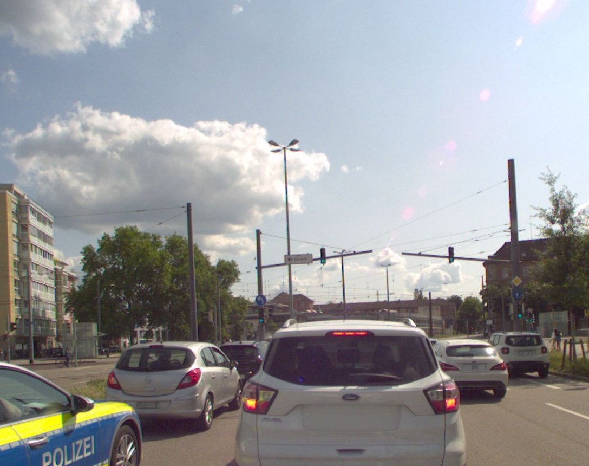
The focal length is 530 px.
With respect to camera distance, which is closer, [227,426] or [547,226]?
[227,426]

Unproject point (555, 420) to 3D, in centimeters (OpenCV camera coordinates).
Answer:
(466, 325, 863)

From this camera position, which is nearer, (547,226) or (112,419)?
(112,419)

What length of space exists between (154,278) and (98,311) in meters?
9.02

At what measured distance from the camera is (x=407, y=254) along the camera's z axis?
92.7 feet

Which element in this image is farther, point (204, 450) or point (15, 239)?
point (15, 239)

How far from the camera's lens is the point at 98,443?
14.4 feet

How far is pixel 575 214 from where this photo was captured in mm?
19806

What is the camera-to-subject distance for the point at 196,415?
26.9 ft

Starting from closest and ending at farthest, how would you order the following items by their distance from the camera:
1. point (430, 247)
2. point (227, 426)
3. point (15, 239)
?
point (227, 426) → point (430, 247) → point (15, 239)

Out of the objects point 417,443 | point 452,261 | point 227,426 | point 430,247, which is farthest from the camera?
point 430,247

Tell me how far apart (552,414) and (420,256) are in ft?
63.3

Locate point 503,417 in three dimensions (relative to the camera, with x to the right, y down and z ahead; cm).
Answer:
(387, 332, 903)

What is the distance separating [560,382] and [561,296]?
499cm

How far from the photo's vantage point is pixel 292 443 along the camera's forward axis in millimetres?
3476

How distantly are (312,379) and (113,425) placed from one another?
226 cm

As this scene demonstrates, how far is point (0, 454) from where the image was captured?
3.21 metres

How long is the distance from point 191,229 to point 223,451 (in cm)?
1654

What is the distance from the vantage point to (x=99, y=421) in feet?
14.8

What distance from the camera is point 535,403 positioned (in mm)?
10622

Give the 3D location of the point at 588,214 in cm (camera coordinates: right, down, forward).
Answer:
(1069, -63, 1880)

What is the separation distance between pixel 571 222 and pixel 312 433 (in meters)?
19.4

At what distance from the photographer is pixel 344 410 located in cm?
357
